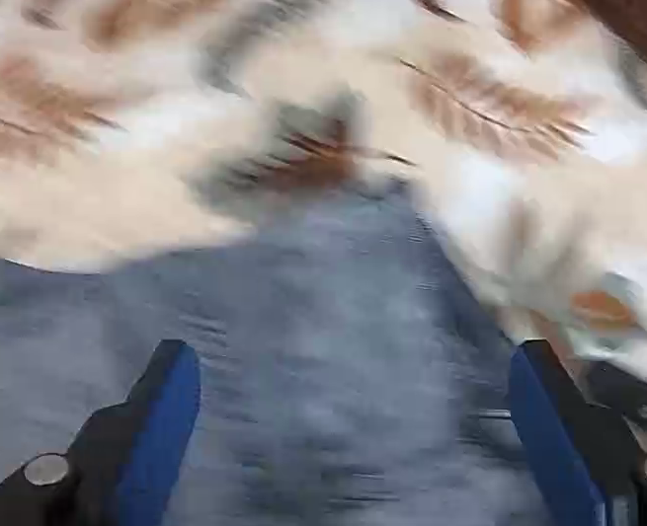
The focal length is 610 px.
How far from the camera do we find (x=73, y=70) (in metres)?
0.457

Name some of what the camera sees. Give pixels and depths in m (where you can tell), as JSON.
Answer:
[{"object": "pants", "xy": [324, 406]}, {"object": "leaf-print blanket", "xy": [117, 119], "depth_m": 0.425}]

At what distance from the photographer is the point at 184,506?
255 mm

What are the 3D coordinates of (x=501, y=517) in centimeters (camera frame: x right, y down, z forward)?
(8.3, 12.5, 26.6)

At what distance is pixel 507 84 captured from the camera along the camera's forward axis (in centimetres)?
49.2

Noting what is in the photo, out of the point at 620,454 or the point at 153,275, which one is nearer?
the point at 620,454

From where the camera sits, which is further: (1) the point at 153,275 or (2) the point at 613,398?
(1) the point at 153,275

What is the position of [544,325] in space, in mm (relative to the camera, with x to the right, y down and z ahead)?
(132, 39, 346)

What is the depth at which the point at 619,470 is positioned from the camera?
7.7cm

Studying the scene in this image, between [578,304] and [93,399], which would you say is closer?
[93,399]

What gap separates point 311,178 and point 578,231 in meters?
0.189

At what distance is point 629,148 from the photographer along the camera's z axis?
0.455 metres

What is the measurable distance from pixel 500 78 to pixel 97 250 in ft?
1.181

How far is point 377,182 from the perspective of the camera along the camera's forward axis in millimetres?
409

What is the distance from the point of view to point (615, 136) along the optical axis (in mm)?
464

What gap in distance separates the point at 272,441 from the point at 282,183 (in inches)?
7.29

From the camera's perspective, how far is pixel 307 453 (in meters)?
0.277

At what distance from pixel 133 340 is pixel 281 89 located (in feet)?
0.844
